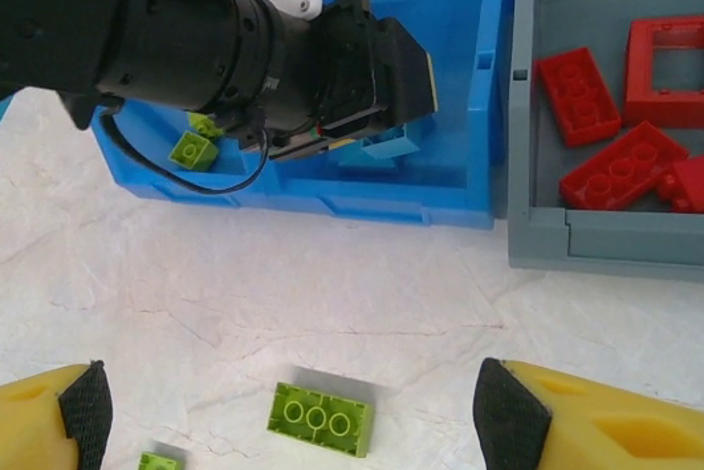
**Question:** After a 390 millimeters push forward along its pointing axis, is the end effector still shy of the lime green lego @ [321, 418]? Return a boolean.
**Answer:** false

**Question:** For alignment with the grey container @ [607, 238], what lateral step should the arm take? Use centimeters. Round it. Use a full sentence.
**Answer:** The side offset from the fingertips to the grey container @ [607, 238] works out to 17 centimeters right.

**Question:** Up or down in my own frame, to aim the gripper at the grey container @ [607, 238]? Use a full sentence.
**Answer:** In the gripper's own frame, pointing straight at the grey container @ [607, 238] requires the gripper to move down.

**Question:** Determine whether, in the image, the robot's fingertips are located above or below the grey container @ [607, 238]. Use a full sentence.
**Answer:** In the image, the robot's fingertips are below the grey container @ [607, 238].

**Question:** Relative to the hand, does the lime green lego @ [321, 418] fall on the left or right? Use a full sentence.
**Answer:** To grasp the lime green lego @ [321, 418], the jaws have to slide right.

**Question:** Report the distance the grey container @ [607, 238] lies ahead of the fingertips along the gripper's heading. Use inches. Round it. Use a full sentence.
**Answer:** The gripper's remaining advance to be level with the grey container @ [607, 238] is 7 inches.

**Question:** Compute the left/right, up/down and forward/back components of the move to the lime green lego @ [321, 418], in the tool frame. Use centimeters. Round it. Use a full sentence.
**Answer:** The fingertips will meet the lime green lego @ [321, 418] after a gripper-frame move of 2 centimeters right, 20 centimeters down and 17 centimeters forward.

